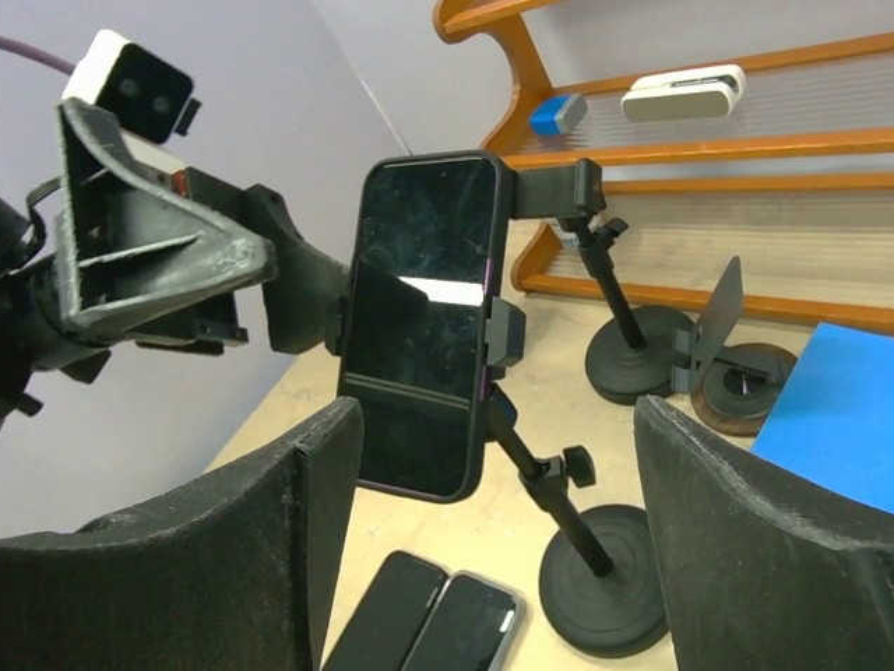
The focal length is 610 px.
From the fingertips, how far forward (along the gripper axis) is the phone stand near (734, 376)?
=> About 0.213 metres.
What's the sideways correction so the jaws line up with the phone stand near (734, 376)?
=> Right 0.193 metres.
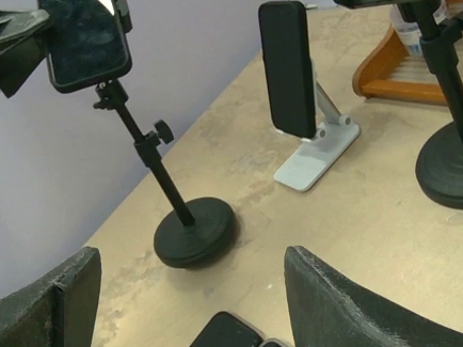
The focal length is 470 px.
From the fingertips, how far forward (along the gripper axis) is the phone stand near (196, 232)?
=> About 0.264 metres.
